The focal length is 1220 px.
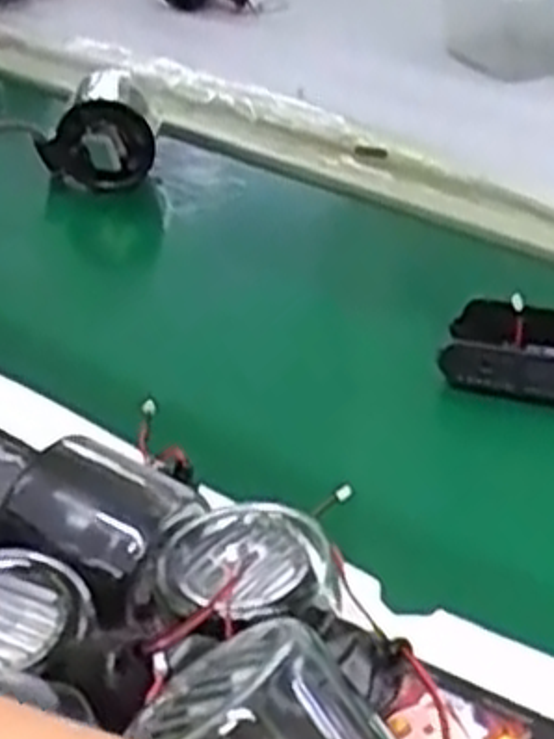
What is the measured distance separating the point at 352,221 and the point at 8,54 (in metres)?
0.29

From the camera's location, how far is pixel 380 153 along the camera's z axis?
2.396ft

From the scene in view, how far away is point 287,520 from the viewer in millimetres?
393

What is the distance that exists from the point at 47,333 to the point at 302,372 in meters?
0.19

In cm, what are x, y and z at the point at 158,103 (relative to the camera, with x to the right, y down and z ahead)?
(-7.5, -17.0, 78.9)

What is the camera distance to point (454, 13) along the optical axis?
2.905ft

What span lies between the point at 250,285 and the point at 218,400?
0.296ft

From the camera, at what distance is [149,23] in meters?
1.00

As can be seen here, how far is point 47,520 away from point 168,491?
0.150 feet

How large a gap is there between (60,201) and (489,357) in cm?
31.9

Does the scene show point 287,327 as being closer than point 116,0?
Yes

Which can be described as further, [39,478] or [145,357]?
[145,357]

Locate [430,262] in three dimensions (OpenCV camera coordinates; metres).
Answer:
(0.106, -0.074, 0.847)

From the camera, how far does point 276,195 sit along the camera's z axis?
0.77 m

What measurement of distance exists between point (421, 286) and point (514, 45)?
174mm

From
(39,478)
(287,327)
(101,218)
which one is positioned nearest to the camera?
(39,478)

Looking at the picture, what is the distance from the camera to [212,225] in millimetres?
761

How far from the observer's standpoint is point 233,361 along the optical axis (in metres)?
0.84

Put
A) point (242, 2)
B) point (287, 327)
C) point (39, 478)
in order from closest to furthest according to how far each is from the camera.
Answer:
point (39, 478) → point (287, 327) → point (242, 2)

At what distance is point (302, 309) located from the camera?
0.84 m

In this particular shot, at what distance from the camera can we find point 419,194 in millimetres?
724

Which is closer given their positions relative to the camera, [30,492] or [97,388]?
[30,492]

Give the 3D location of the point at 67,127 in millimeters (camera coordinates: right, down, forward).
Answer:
(-121, -140, 717)
